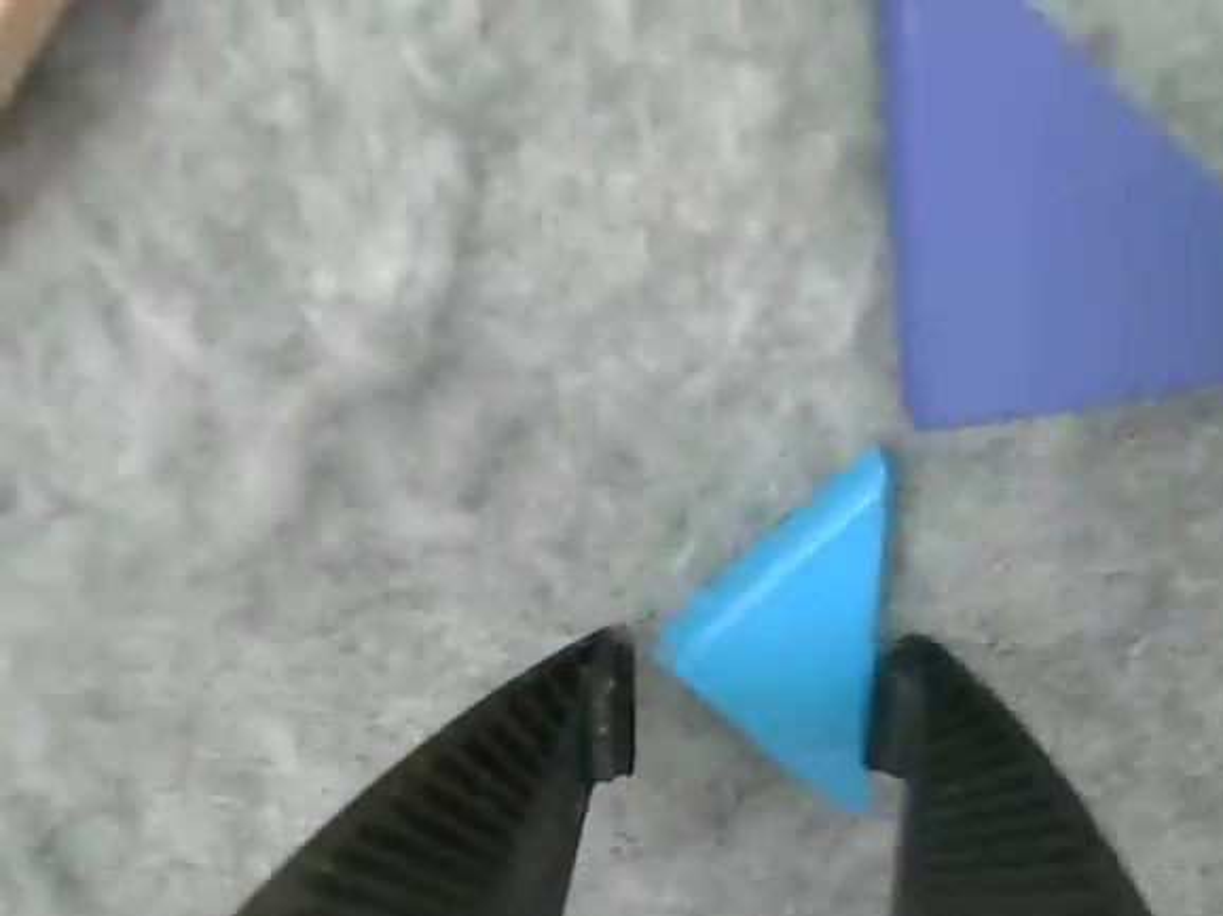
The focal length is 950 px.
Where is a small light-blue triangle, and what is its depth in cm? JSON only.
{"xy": [792, 625], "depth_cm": 11.0}
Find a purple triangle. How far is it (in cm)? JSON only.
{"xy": [1056, 254], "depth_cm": 9.1}
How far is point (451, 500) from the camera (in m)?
0.106
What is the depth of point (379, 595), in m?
0.111
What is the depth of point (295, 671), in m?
0.114
